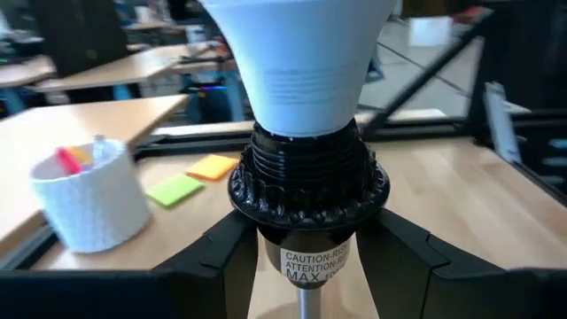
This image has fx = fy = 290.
Find the distance between the spot at pixel column 398, row 233 and the camera. [cm]

7.5

Taking depth into account, what's the distance between the spot at pixel column 493, row 180 and the spot at pixel column 398, row 233 (cm)?

48.7

Depth to the spot at pixel column 434, row 133, please. [cm]

59.7

How far away does the spot at pixel column 478, row 106 sit from the point where this was shot (cm)?

55.7

Figure out whether the spot at pixel column 14, row 27 or the spot at pixel column 115, row 74 is nearer the camera.

spot at pixel column 115, row 74

need distance the spot at pixel column 14, row 27 to the spot at pixel column 434, row 133
[cm]

450.0

Estimate, in the real 3D scene, the distance from the spot at pixel column 542, row 64 to the spot at pixel column 478, row 106. [cm]

13.6

